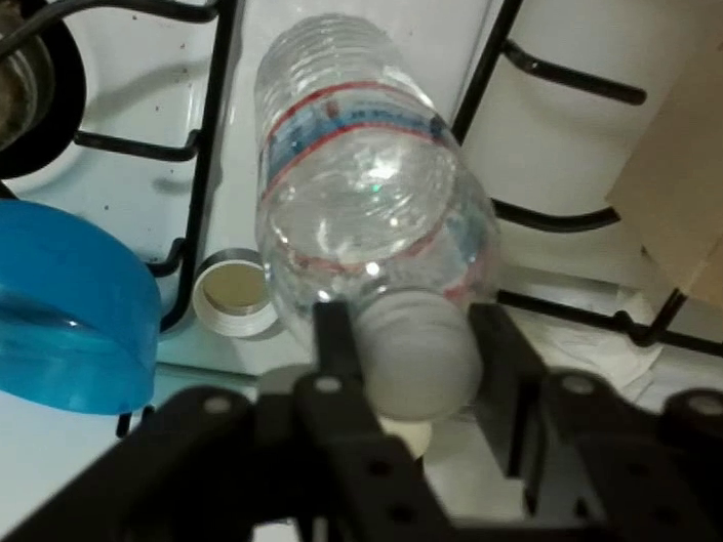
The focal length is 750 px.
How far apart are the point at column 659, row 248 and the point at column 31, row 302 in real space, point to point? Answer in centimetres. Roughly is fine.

~28 centimetres

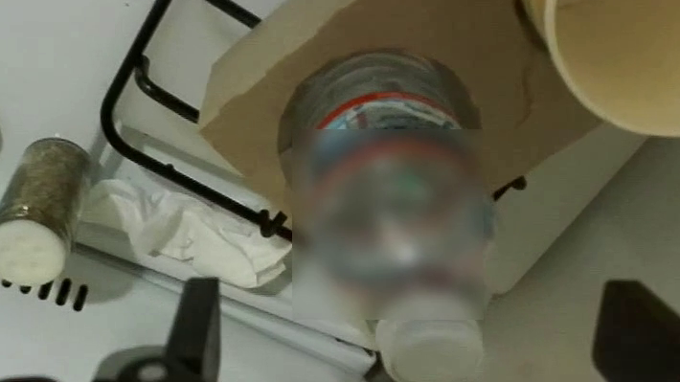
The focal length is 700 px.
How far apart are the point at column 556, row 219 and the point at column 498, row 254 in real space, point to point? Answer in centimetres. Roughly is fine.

~4 centimetres

